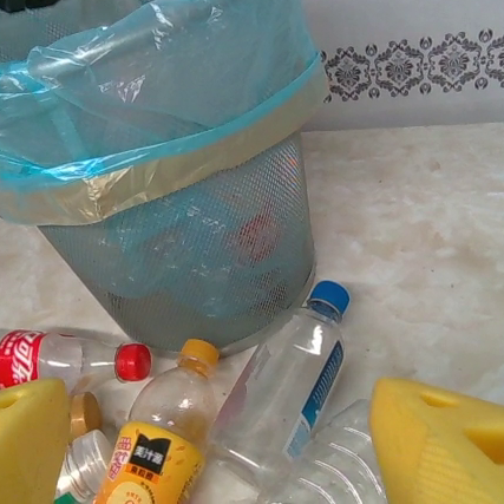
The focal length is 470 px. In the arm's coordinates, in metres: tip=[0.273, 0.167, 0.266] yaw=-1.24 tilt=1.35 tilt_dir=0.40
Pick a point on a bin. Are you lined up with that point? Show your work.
Bin: at (194, 234)
Spot straight below the gripper: below the image
Gap right in the image ~ -0.045 m
Gap up in the image ~ 0.183 m
Image right, in the arm's axes = (cos(yaw), sin(yaw)) = (cos(-1.24), sin(-1.24)) = (0.325, -0.946)
Image up, in the arm's axes = (-sin(yaw), cos(yaw)) = (0.946, 0.325)
Move = gap right * image right + gap up * image up = -0.045 * (0.325, -0.946) + 0.183 * (0.946, 0.325) = (0.158, 0.102) m
Target = tip + move = (0.273, 0.167) + (0.158, 0.102) = (0.431, 0.269) m
Length of the move = sqrt(0.158**2 + 0.102**2) = 0.188 m
Lined up (within 0.02 m)? 0.188 >= 0.02, so no
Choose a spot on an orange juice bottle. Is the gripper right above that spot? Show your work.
Orange juice bottle: at (163, 434)
Spot straight below the gripper: below the image
Gap right in the image ~ -0.093 m
Gap up in the image ~ 0.099 m
Image right, in the arm's axes = (cos(yaw), sin(yaw)) = (cos(-1.24), sin(-1.24)) = (0.325, -0.946)
Image up, in the arm's axes = (-sin(yaw), cos(yaw)) = (0.946, 0.325)
Move = gap right * image right + gap up * image up = -0.093 * (0.325, -0.946) + 0.099 * (0.946, 0.325) = (0.063, 0.120) m
Target = tip + move = (0.273, 0.167) + (0.063, 0.120) = (0.336, 0.287) m
Length of the move = sqrt(0.063**2 + 0.120**2) = 0.136 m
Lined up (within 0.02 m)? 0.136 >= 0.02, so no
